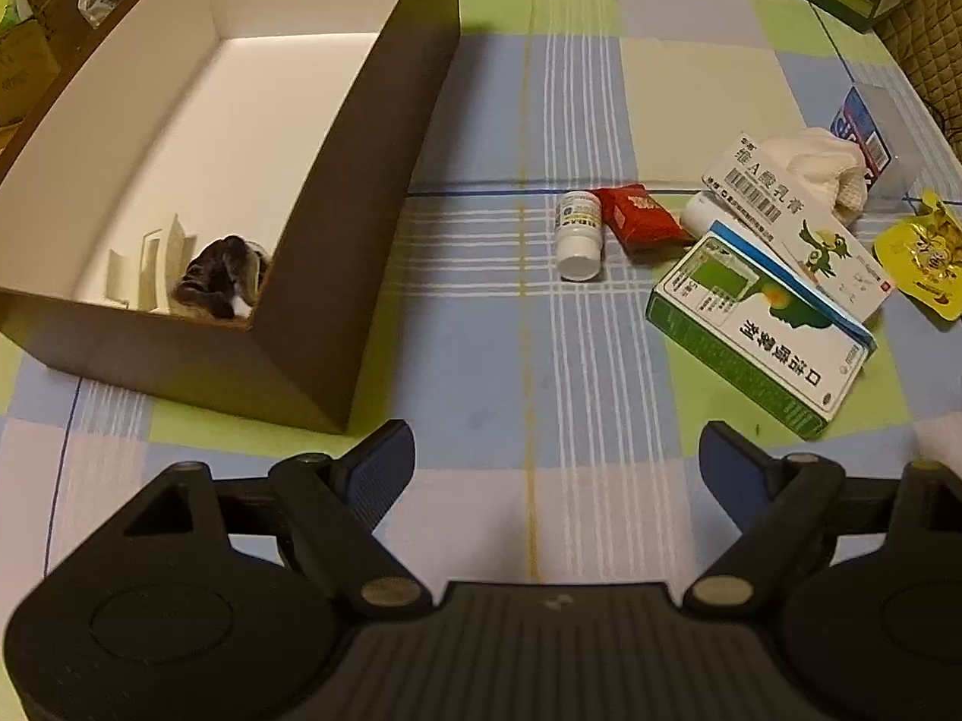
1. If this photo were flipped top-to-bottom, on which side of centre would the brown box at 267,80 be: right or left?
left
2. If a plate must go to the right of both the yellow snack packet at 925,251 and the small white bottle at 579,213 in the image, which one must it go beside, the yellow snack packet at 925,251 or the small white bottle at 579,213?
the yellow snack packet
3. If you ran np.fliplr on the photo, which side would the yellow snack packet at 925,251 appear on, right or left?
left
